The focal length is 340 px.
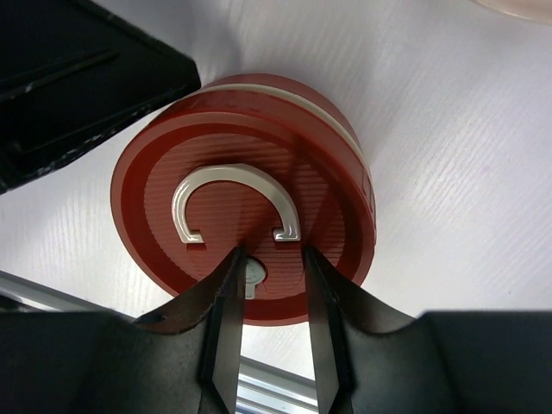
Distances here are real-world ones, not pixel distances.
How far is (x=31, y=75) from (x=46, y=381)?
0.336ft

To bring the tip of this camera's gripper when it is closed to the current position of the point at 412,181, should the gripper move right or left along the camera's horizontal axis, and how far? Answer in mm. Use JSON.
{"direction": "right", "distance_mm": 77}

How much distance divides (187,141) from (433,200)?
0.142 m

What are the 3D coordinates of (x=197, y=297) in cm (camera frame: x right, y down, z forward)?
(-2.2, 2.3, 8.9)

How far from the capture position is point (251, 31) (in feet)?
0.522

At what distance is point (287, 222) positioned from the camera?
0.442 feet

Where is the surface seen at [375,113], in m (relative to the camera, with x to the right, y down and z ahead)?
(0.049, -0.050, 0.172)

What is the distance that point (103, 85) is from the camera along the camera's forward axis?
0.114 m

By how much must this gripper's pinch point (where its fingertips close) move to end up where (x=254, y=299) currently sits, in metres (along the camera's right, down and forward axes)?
(-0.011, 0.025, 0.020)

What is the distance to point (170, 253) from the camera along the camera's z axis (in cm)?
16.2

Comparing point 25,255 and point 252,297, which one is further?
point 25,255

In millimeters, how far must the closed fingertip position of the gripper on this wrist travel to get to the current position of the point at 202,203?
39

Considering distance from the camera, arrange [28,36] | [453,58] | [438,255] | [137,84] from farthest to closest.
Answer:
[438,255] → [453,58] → [137,84] → [28,36]

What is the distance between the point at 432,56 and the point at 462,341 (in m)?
0.158

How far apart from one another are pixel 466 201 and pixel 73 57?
0.197m

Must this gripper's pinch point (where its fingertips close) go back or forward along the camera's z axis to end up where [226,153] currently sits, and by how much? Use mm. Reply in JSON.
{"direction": "back", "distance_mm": 23}

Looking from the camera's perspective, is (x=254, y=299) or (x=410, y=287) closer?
(x=254, y=299)

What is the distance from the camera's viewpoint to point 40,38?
9.8 centimetres

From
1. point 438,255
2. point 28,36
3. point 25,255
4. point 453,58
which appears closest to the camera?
point 28,36

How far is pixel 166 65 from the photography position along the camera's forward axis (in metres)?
0.128

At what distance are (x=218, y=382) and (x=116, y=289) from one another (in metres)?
0.234

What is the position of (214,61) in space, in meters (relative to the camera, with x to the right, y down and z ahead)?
(-0.033, -0.075, 0.168)

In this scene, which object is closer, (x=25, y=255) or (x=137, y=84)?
(x=137, y=84)

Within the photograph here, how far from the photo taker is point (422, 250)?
0.703 ft

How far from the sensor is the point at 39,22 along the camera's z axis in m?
0.097

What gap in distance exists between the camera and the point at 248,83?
0.139 meters
